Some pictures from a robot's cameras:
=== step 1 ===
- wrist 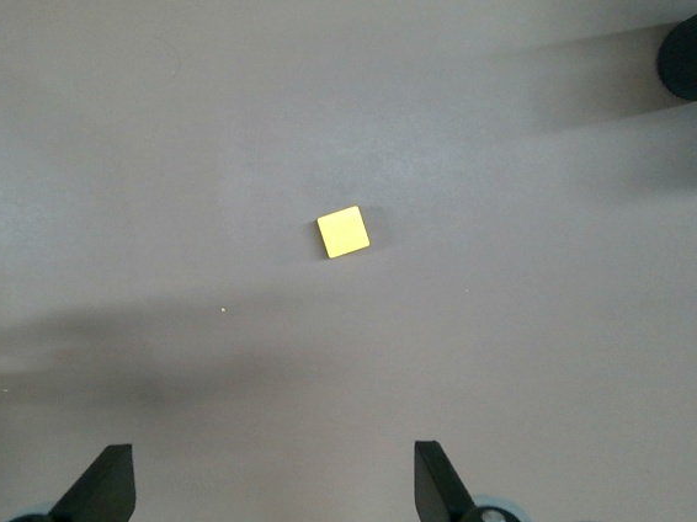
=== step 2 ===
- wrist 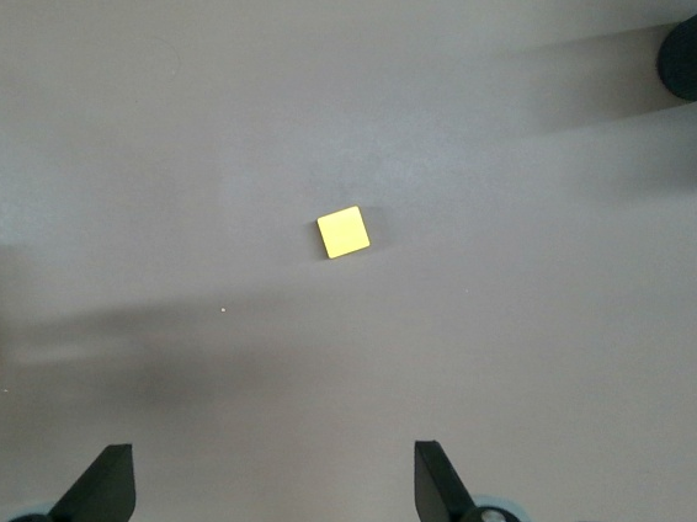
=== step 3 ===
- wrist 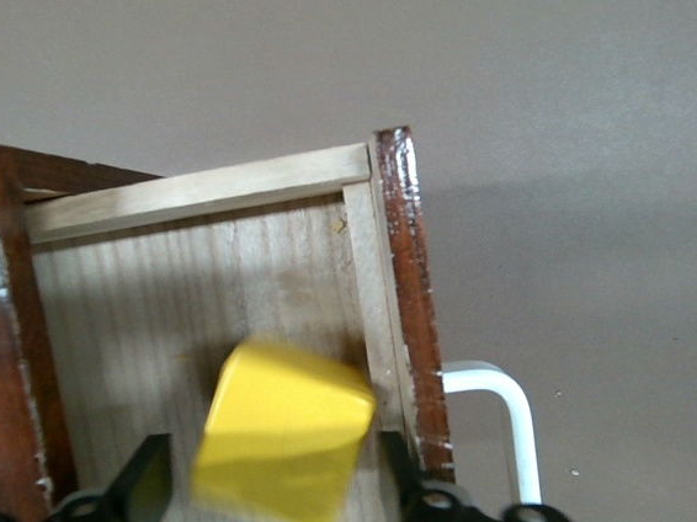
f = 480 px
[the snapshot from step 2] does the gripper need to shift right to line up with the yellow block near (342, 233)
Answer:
yes
